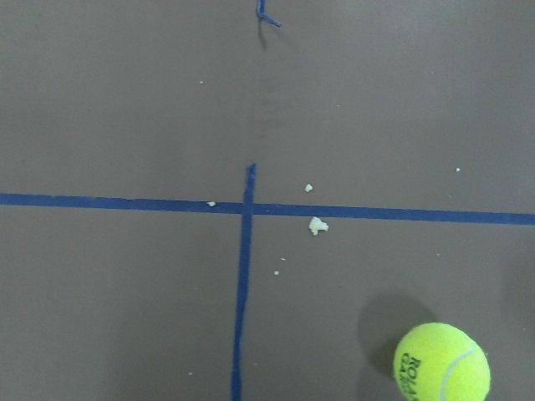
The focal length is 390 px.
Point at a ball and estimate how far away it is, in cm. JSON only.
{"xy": [441, 363], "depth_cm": 28.0}
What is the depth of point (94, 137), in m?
0.342
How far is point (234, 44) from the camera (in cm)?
35.3
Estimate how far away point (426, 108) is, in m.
0.355
